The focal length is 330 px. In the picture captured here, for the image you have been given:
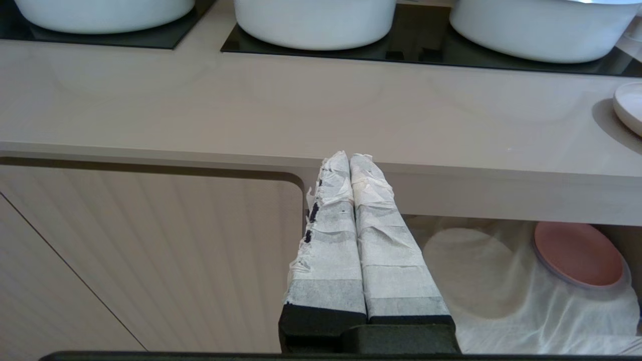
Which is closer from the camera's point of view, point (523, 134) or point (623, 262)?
point (523, 134)

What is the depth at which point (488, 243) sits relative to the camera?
83.6 cm

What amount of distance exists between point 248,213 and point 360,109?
0.217 metres

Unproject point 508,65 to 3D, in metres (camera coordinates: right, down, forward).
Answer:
(0.345, -0.218, 0.604)

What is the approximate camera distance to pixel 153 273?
57.8 cm

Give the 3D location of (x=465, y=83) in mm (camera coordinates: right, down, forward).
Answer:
(240, -166, 547)

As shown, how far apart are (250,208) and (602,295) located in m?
0.821

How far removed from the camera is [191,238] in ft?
1.641

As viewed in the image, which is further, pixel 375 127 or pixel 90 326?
pixel 90 326

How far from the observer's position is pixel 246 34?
2.119ft

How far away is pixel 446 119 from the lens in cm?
46.4

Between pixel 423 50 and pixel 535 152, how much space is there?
0.314 metres

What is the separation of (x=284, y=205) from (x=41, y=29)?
0.604 meters

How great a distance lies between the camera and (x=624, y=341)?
2.515 ft

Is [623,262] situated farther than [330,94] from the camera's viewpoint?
Yes

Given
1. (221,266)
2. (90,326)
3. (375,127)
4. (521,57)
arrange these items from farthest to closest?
1. (90,326)
2. (521,57)
3. (221,266)
4. (375,127)

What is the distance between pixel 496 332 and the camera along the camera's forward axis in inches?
27.99

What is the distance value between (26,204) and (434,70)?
67.1 centimetres

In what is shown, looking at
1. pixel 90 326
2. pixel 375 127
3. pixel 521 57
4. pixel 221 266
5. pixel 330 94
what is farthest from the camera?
pixel 90 326

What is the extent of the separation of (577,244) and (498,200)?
0.586 metres

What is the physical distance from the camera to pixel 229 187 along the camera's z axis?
1.379 ft

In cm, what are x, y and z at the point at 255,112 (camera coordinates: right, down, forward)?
(-9.2, -9.8, 45.2)

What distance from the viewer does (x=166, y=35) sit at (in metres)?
0.625
